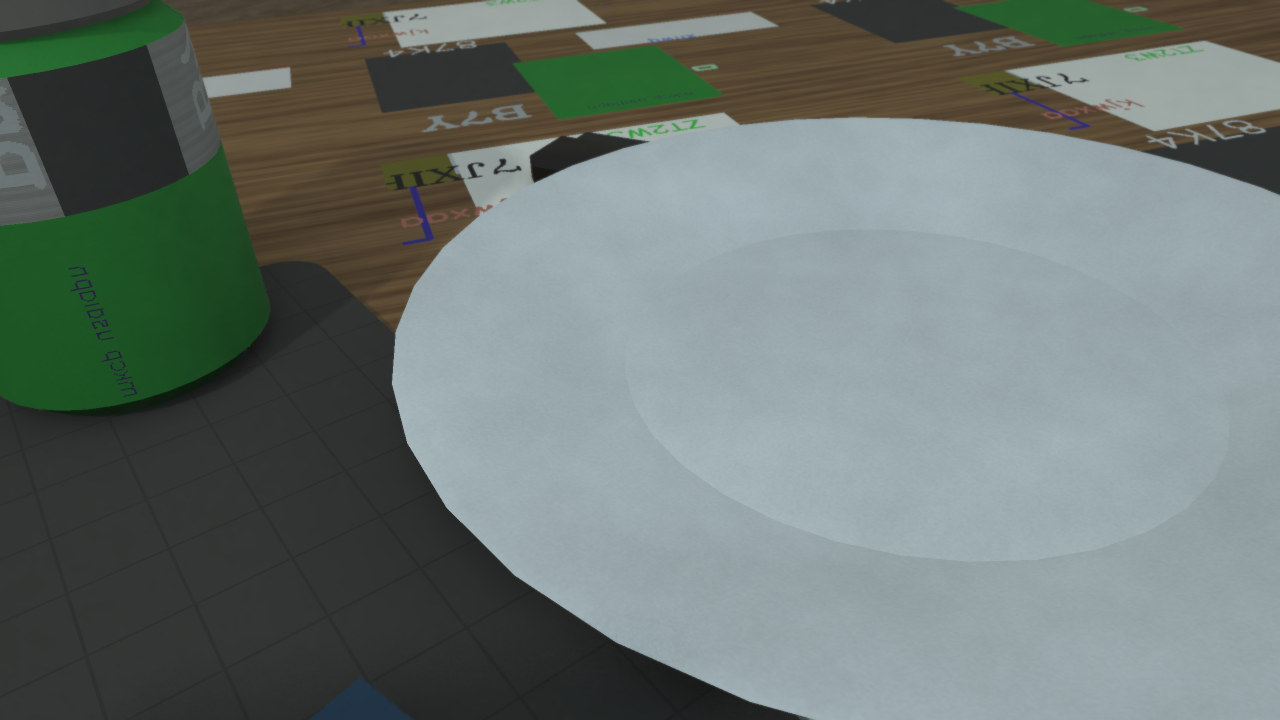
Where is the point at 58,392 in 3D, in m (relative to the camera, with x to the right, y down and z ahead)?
(-0.124, 0.007, 0.194)

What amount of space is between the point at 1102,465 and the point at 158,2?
0.698ft

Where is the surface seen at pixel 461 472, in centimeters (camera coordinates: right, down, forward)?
(-3.1, 1.9, 15.8)

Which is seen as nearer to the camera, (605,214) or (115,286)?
(115,286)

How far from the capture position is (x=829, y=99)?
37.7 centimetres

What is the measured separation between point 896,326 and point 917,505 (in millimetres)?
64

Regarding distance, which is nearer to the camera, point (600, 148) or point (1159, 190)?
point (1159, 190)

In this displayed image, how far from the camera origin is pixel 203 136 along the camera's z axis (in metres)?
0.195

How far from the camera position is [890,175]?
0.915ft

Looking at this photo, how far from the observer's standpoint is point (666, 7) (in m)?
0.521

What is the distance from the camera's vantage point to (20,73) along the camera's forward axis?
0.161 metres

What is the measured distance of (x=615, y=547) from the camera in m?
0.148

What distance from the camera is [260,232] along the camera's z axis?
0.288m

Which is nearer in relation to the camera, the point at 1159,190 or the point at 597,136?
the point at 1159,190

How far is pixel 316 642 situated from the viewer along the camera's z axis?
150 mm

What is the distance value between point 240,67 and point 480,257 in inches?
11.55

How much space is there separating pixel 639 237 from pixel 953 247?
88mm
